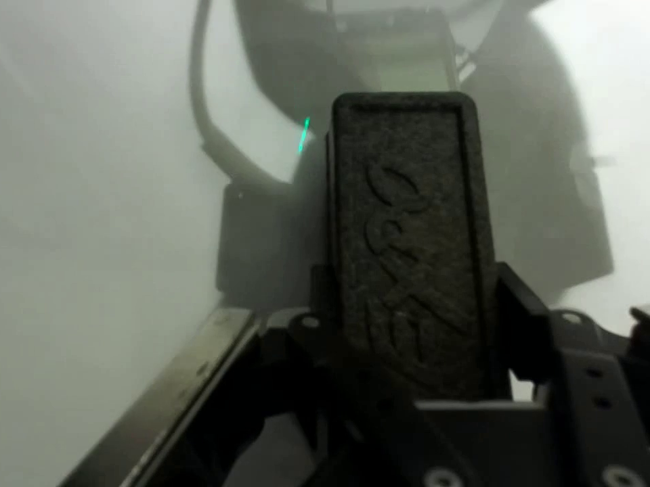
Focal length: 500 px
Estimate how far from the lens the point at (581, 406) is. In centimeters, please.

8.6 cm.

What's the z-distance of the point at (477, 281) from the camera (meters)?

0.146 m.

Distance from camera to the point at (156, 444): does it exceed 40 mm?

Yes.

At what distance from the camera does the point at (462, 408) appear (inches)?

3.7 in.

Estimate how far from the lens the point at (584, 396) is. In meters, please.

0.089 m.

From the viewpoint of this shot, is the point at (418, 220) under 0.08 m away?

No.

